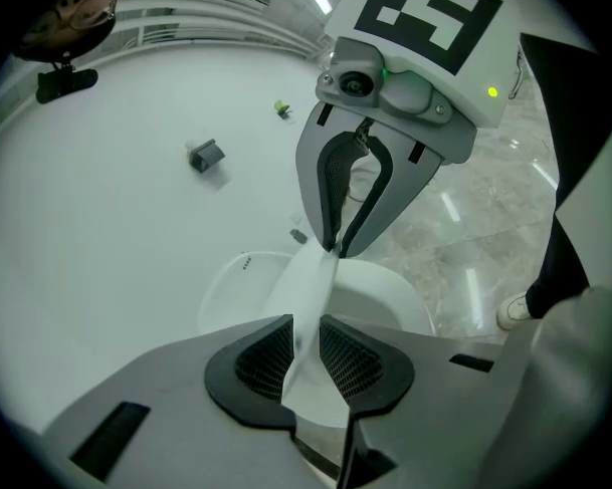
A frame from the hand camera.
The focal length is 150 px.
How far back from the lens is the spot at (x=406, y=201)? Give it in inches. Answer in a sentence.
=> The range from the camera to the spot at (x=406, y=201) is 3.2 inches.
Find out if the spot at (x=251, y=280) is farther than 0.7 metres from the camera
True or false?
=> False.
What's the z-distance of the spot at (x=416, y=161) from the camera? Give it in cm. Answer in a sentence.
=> Relative to the camera, the spot at (x=416, y=161) sits at a depth of 6.7 centimetres.
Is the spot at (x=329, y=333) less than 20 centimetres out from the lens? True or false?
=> True.
